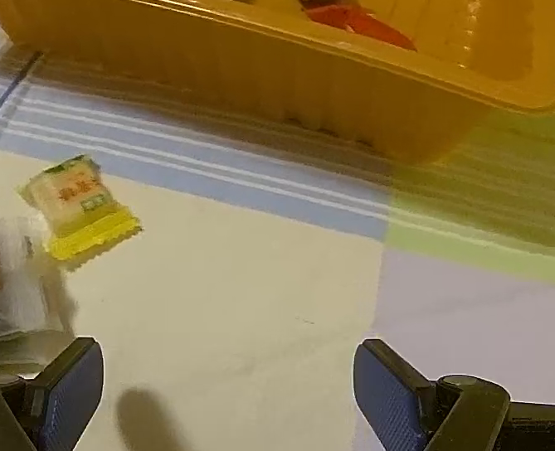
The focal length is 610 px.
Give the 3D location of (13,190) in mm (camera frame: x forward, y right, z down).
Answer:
(220, -99, -13)

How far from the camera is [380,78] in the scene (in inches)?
7.63

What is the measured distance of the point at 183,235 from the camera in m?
0.212

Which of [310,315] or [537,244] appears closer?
[310,315]

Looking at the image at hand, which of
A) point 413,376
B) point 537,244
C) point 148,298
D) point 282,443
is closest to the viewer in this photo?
point 413,376

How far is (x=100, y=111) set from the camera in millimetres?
248

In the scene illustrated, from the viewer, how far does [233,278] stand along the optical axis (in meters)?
0.204

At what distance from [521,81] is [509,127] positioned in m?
0.084

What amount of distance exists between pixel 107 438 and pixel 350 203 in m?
0.118

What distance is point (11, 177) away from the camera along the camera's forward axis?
22.5cm

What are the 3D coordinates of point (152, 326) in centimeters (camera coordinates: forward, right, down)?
(19.0, -3.9, 3.2)

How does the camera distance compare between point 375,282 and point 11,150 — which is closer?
point 375,282

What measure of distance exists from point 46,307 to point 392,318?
0.110 m

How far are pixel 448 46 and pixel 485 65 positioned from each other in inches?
1.67

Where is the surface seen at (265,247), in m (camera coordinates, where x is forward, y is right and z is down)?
(0.212, -0.004, 0.007)

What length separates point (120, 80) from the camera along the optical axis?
10.25 inches

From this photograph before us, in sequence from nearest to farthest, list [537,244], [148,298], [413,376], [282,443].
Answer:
[413,376] < [282,443] < [148,298] < [537,244]

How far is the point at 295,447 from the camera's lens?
0.170m

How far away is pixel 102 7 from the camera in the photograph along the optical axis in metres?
0.213

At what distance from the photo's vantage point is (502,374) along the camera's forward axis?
7.37 inches

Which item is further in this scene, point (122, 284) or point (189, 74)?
point (189, 74)

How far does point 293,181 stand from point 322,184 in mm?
11

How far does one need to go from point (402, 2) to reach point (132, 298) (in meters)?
0.216
